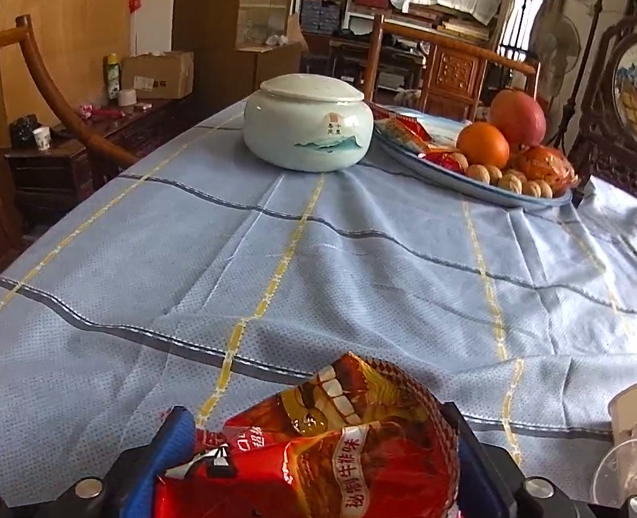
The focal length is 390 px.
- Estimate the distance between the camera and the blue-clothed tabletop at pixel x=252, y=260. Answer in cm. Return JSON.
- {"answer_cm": 25.9}
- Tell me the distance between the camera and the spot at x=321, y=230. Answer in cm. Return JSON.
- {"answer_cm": 29.8}
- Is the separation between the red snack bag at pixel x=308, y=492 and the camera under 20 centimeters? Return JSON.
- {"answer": true}
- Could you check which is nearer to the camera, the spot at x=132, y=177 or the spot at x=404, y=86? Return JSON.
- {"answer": "spot at x=132, y=177"}
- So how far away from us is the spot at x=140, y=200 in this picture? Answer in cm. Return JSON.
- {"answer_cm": 29.5}
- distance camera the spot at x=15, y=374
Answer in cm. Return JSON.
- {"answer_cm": 14.7}
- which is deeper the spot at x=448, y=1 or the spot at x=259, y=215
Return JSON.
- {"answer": "spot at x=448, y=1"}
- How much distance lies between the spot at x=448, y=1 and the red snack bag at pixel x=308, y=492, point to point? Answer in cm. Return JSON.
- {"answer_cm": 529.8}
